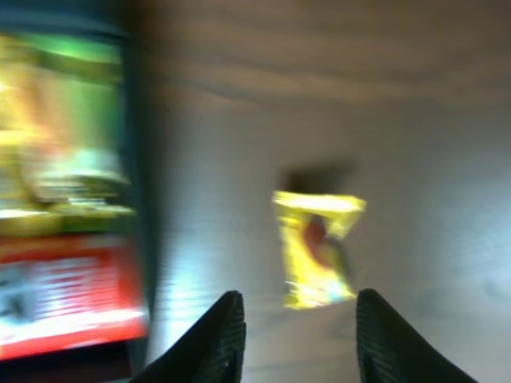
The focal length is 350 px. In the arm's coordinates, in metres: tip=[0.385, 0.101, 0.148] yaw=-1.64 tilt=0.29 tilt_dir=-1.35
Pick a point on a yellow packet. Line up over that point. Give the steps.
Yellow packet: at (316, 216)
Going straight down, the gripper lands at: (233, 164)
Error right in the picture ≈ 0.051 m
Error up in the picture ≈ -0.034 m
Picture right, in the arm's axes = (cos(yaw), sin(yaw)) = (cos(-1.64), sin(-1.64)) = (-0.069, -0.998)
Picture up, in the arm's axes = (-sin(yaw), cos(yaw)) = (0.998, -0.069)
Move = error right * picture right + error up * picture up = 0.051 * (-0.069, -0.998) + (-0.034) * (0.998, -0.069) = (-0.037, -0.049) m
New position = tip + move = (0.385, 0.101) + (-0.037, -0.049) = (0.348, 0.052) m
Distance to move = sqrt((-0.037)^2 + (-0.049)^2) = 0.061 m
Already lined up (within 0.02 m)? 0.061 >= 0.02, so no
